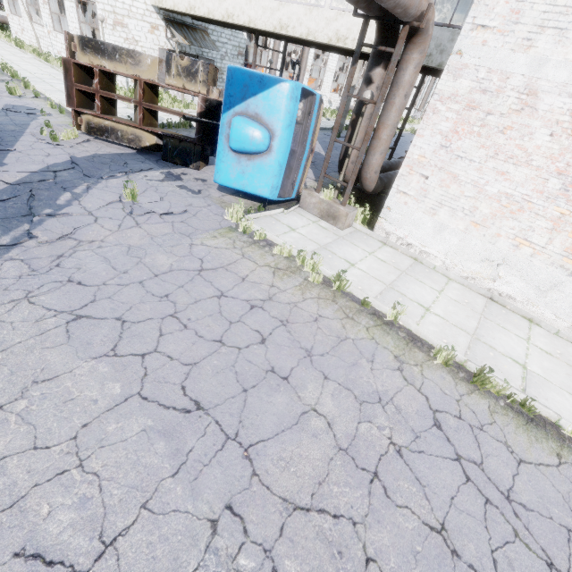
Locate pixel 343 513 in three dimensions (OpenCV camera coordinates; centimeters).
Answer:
(62, 246, 310)

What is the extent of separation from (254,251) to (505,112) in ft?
20.2

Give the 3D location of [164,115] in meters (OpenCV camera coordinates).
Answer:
(-6.48, -9.11, 15.30)

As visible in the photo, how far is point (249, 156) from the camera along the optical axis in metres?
7.49

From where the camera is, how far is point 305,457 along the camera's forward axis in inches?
136

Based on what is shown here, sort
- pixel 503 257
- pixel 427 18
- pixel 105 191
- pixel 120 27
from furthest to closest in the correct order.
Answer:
pixel 120 27 → pixel 105 191 → pixel 503 257 → pixel 427 18

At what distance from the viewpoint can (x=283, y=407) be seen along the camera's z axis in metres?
3.90

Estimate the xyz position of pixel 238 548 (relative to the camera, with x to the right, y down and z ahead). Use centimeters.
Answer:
(-45, 248, 271)

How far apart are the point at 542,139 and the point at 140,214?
891 centimetres

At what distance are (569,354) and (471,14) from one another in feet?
24.5

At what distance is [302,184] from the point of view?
9.88m

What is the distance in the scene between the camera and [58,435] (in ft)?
10.2

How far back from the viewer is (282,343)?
4766mm

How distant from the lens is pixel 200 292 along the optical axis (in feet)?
17.4

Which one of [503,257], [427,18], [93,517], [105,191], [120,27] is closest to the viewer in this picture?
[93,517]

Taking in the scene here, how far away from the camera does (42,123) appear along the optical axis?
10438 millimetres

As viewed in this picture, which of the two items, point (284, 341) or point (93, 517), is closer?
point (93, 517)

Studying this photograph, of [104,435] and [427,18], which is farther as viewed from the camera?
[427,18]

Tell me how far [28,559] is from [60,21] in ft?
136

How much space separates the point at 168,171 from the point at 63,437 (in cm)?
852

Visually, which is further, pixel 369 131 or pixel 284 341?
pixel 369 131

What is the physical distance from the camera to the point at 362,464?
11.6 feet

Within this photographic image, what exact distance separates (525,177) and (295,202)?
6.01 meters
